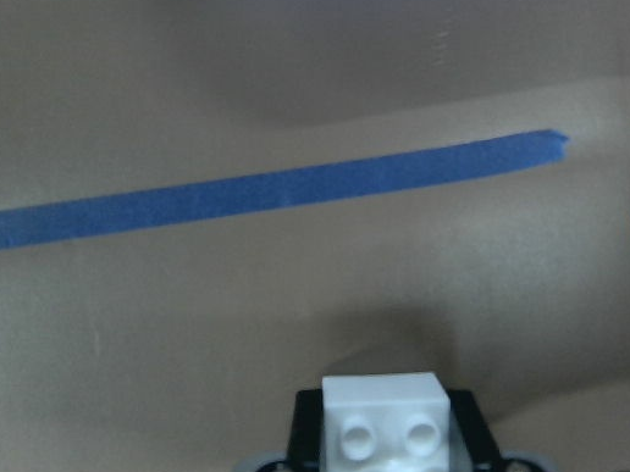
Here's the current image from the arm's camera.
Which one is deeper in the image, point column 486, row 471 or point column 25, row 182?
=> Point column 25, row 182, by depth.
